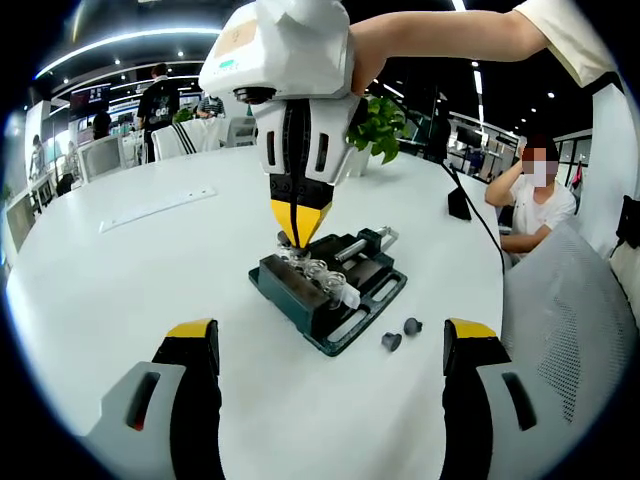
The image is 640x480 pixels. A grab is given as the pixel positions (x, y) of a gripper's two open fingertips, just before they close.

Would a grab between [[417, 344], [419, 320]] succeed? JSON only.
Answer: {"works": true}

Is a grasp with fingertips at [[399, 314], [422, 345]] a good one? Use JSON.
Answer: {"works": true}

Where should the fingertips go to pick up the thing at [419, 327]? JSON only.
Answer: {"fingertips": [[384, 315], [438, 340]]}

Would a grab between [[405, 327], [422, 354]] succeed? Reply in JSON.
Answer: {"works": false, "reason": "misses"}

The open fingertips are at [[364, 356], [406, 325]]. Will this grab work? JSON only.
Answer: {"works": false, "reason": "blocked"}

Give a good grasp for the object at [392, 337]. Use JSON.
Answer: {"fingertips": [[376, 349], [403, 336]]}

